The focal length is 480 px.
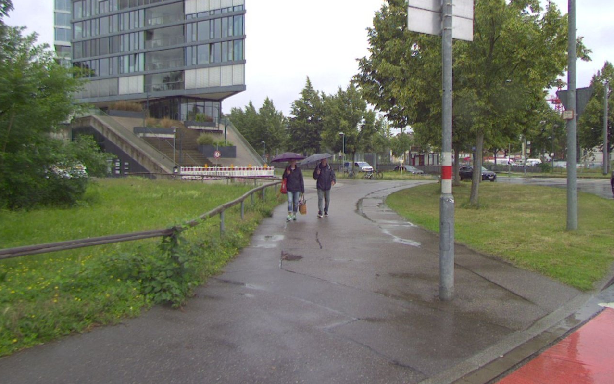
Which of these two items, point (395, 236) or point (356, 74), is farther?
point (356, 74)

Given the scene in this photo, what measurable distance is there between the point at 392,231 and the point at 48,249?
22.0 feet

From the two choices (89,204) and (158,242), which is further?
(89,204)

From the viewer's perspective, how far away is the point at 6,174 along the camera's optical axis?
14.6 m

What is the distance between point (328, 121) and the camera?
59167 millimetres

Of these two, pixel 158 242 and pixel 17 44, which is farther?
pixel 17 44

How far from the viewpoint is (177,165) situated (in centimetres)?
4209

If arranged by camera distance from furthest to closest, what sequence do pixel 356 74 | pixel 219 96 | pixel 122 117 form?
pixel 219 96
pixel 122 117
pixel 356 74

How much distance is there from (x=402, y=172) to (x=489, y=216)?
39.4 metres

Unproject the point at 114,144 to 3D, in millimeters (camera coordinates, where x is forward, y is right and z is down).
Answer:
(47112, -19203, -4560)

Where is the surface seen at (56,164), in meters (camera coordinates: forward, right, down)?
(15.44, -8.15, -0.87)

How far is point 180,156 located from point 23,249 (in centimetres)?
3583

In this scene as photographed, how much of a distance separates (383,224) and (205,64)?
52124 millimetres

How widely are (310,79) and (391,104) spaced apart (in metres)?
47.3

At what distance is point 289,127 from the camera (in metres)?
69.7

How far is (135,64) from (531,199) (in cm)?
5843

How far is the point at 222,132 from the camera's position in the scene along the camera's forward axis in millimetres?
59304

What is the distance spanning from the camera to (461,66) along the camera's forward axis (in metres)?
15.6

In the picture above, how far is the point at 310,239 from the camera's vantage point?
926 centimetres

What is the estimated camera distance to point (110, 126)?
48973mm

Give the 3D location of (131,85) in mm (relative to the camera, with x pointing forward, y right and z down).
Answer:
(65101, -24285, -14073)

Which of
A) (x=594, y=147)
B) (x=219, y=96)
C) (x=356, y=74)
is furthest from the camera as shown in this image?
(x=594, y=147)

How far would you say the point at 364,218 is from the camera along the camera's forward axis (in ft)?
41.8
